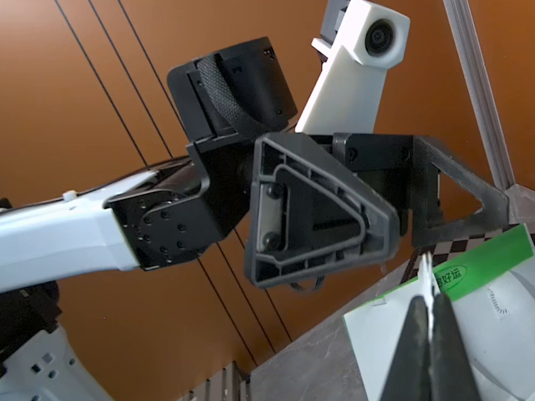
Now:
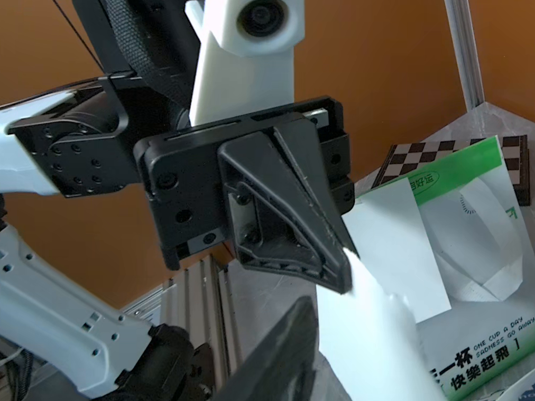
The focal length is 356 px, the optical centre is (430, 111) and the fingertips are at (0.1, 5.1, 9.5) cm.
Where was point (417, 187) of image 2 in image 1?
[444, 283]
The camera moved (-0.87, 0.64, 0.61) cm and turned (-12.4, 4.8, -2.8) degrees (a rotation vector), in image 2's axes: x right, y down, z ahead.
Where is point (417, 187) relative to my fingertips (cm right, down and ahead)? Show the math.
Match in image 1: (444, 283)
Lens distortion: small
Corrected for the turn = (444, 283) rotated by (12.4, -4.8, 2.8) degrees = (408, 196)
Shift in x = 408 - 417 = -9 px, too small to triangulate
Depth by eye ≈ 36.1 cm
Right of the camera ≈ -1.3 cm
Down from the camera ≈ 7.2 cm
From the fingertips = (right, down, depth) - fingertips = (-1.3, 7.2, 36.1) - (0.1, 5.1, 9.5) = (-1.4, 2.1, 26.6) cm
If I closed now, would that point be between the fingertips? no
